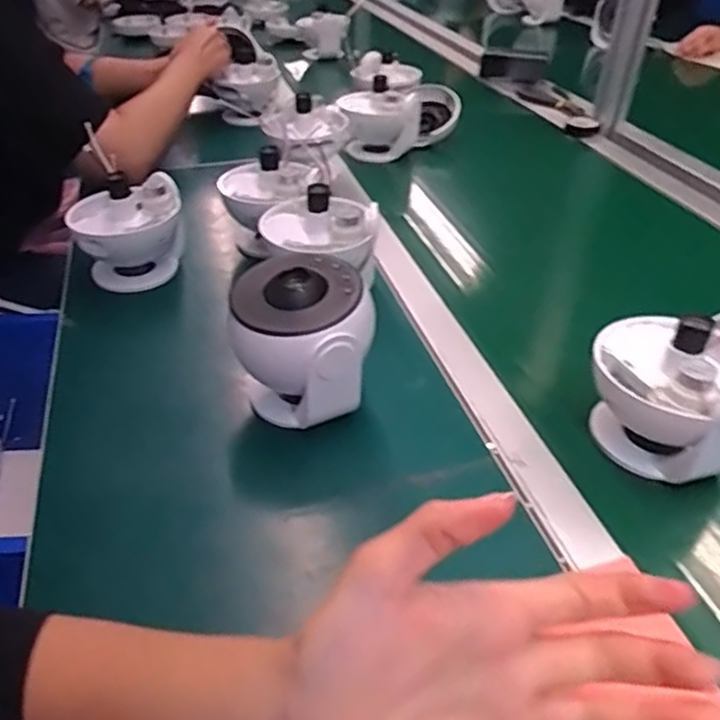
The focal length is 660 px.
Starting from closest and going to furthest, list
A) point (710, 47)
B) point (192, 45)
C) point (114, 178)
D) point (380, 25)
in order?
point (114, 178) < point (192, 45) < point (710, 47) < point (380, 25)

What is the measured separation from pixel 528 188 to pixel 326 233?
773mm

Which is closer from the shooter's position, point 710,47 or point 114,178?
point 114,178

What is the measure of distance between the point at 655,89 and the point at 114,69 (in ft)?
3.900

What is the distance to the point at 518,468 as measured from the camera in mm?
524

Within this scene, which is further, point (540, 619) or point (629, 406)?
point (629, 406)

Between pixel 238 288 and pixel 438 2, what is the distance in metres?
2.463

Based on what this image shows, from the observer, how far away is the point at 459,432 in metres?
0.591

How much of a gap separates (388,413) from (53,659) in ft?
1.227

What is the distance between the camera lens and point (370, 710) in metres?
0.224

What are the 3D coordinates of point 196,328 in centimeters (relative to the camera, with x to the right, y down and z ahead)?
(-16.6, -3.2, 66.1)

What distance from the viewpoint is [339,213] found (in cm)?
65.0

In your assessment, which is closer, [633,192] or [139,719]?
[139,719]

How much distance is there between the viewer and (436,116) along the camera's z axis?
1077mm

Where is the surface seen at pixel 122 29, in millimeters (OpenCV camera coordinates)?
(-601, -838, 1604)

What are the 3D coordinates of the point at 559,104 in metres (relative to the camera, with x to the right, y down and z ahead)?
(0.357, -0.462, 1.212)

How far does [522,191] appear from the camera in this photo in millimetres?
1323

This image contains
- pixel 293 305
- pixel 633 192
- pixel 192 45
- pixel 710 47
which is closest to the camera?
pixel 293 305

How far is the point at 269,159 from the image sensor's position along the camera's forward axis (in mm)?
728

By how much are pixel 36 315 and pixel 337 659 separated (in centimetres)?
87.6

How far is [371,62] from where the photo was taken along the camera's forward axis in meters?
1.110

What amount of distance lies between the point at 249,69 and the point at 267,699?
1.056 meters

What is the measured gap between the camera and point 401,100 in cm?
95.2
